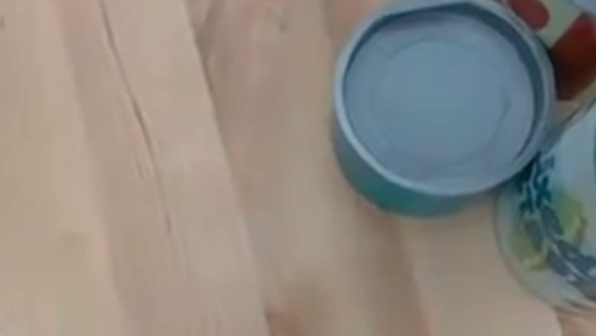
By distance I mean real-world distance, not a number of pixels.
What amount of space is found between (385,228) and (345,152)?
33mm

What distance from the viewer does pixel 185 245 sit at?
242 mm

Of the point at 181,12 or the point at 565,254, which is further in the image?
the point at 181,12

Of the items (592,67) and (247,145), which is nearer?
(592,67)

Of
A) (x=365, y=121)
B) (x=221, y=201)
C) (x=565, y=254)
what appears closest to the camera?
(x=565, y=254)

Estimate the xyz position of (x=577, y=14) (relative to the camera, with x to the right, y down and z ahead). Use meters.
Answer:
(0.075, -0.041, 0.210)

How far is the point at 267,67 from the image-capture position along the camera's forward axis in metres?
0.260

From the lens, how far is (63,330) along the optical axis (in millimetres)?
233

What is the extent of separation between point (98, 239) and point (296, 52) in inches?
3.74

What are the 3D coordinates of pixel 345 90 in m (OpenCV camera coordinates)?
(0.014, -0.023, 0.229)

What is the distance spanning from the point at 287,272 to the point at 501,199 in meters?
0.074

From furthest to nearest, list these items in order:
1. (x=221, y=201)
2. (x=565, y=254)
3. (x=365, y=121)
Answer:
(x=221, y=201) > (x=365, y=121) > (x=565, y=254)

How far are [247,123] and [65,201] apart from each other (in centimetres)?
6.9

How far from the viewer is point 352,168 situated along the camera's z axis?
0.233m

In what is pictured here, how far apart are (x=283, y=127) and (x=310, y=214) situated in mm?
32

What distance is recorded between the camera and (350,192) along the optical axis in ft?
0.817

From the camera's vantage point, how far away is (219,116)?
0.837ft

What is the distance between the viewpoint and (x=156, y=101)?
25.6cm

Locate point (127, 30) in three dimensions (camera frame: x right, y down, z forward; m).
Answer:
(-0.062, -0.049, 0.263)

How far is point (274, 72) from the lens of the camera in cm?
26.0

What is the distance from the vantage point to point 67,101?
0.255 meters

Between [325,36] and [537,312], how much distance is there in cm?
11.8

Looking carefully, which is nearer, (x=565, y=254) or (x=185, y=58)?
(x=565, y=254)
